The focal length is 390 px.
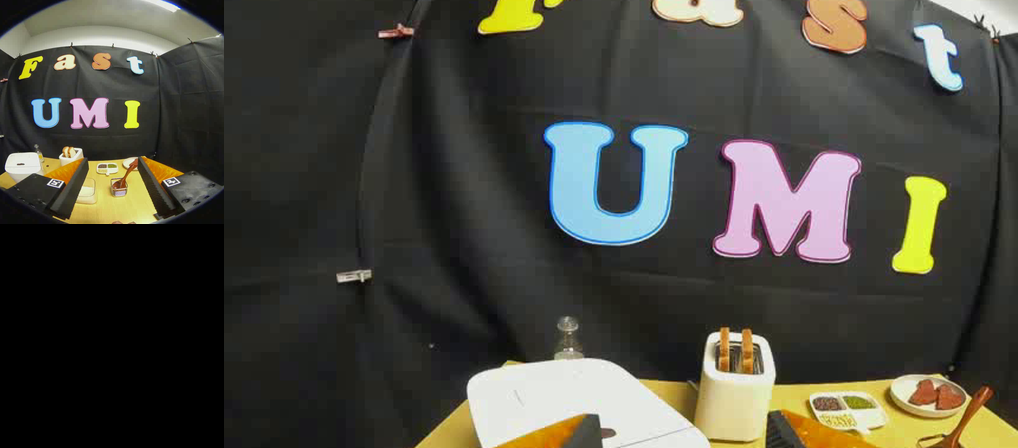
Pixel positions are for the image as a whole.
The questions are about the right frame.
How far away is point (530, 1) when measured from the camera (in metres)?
0.844

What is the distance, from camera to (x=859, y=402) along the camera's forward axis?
60.6 centimetres

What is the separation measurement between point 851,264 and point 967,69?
2.542 ft

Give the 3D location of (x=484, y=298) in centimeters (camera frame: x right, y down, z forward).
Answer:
(-34.3, 19.9, 87.4)

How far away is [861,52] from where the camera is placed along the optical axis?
0.725m

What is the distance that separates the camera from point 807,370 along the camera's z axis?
746 mm

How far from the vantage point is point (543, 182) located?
865mm

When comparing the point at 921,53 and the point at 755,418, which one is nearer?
the point at 755,418

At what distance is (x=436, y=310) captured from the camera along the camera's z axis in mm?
888

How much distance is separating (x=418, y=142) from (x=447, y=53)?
0.288 meters

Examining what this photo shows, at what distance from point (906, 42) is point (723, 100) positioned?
1.923 feet

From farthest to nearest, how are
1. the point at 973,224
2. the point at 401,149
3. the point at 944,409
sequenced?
the point at 401,149 → the point at 973,224 → the point at 944,409

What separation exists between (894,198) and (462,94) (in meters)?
1.113

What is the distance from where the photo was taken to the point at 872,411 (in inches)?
22.10

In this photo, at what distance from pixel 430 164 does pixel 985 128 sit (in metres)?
1.489

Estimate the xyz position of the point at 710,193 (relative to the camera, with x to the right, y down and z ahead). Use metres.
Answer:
(0.196, -0.080, 0.814)

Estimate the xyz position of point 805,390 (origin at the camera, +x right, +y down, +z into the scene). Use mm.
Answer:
(408, 430, 706)

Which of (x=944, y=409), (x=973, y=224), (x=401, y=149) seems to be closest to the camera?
(x=944, y=409)

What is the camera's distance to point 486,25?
86.0cm

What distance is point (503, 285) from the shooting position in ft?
2.823

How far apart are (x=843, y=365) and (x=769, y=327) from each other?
22.6cm

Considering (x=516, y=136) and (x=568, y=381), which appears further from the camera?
(x=516, y=136)

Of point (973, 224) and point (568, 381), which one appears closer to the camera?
point (568, 381)
